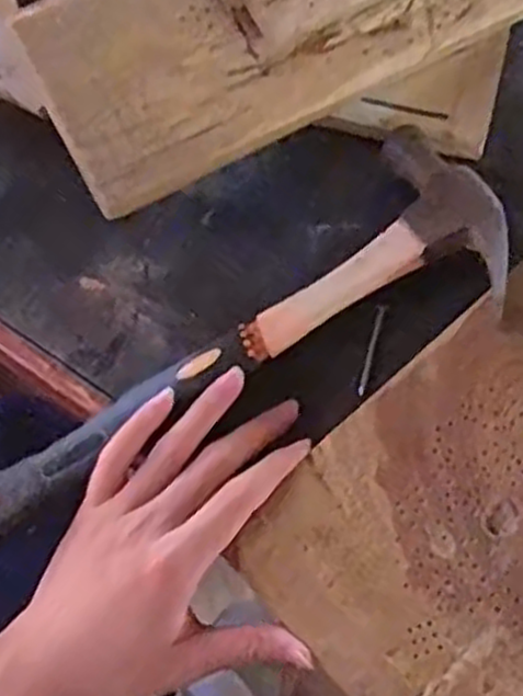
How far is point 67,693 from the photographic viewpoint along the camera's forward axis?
38.6cm

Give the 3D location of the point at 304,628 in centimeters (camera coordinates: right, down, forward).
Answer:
(2.1, 13.4, 38.3)

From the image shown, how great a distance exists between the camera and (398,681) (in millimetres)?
370

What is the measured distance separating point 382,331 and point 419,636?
16.0 cm

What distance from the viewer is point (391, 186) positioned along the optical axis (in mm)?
469

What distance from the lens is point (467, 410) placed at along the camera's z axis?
41.6 cm

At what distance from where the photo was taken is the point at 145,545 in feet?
1.281

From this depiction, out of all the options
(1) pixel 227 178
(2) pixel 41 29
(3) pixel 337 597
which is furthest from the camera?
(1) pixel 227 178

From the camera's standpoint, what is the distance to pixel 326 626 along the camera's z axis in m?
0.382

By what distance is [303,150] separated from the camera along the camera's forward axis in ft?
1.596

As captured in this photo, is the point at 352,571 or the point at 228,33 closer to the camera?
the point at 352,571

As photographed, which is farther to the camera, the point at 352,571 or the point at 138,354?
the point at 138,354

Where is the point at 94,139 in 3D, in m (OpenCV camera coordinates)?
(-0.082, -0.103, 0.427)

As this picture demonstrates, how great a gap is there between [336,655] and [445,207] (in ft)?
0.787

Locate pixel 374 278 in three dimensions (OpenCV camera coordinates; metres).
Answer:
(0.062, -0.037, 0.443)

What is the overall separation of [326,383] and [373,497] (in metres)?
0.072

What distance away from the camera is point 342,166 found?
481mm

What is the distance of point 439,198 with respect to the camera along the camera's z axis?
44.7 centimetres

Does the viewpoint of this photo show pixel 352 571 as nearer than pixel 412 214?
Yes

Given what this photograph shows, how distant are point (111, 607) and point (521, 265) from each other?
275mm

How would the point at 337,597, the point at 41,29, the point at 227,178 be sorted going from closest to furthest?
the point at 337,597, the point at 41,29, the point at 227,178

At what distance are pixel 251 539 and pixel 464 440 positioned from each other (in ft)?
0.389

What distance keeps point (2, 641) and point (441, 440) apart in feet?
0.775
